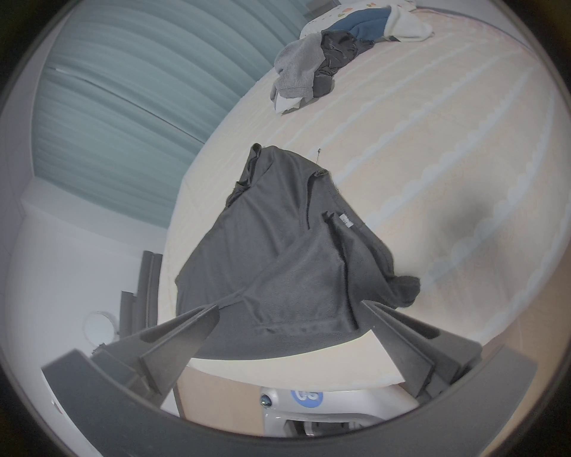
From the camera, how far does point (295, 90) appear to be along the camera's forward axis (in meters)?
0.26

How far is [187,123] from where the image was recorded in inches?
44.47

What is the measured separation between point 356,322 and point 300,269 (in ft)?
0.28

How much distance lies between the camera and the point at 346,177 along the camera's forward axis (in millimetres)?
188

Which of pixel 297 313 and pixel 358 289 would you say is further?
pixel 297 313

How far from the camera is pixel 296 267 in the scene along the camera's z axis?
188mm

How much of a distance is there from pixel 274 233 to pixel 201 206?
17.22 inches

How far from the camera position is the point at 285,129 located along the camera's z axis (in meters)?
0.32

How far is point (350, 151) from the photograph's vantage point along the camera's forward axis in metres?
0.19

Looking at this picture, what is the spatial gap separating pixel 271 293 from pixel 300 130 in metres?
0.30

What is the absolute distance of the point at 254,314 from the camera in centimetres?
19.4

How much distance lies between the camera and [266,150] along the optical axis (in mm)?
330

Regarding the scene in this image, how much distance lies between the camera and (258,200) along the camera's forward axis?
0.29m

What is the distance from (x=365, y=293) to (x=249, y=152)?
43.3 cm

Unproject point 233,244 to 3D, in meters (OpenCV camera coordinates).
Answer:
(-0.106, 0.033, 0.306)

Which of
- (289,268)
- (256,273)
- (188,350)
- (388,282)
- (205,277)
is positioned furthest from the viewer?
(205,277)

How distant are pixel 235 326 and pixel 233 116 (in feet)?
3.52

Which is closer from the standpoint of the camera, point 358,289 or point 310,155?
point 358,289

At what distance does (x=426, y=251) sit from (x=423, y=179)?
0.248 feet

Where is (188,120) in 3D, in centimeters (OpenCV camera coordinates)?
(-91.8, -101.9, 111.4)

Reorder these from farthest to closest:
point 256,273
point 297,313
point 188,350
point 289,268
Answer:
1. point 256,273
2. point 289,268
3. point 297,313
4. point 188,350

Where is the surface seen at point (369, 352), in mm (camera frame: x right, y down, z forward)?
(81, 118, 111)
